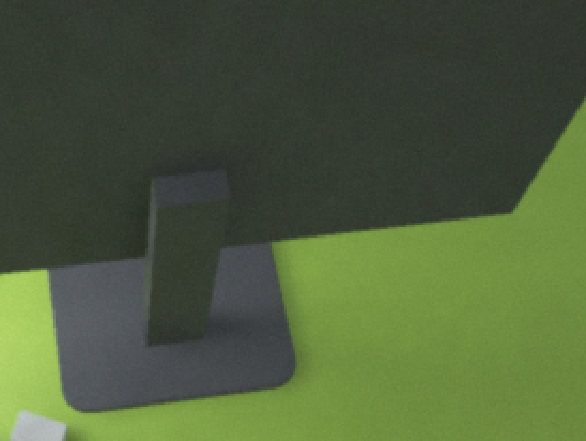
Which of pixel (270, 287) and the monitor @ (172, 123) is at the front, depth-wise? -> monitor @ (172, 123)
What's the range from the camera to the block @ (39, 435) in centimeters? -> 101.4
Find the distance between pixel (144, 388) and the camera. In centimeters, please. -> 105.9
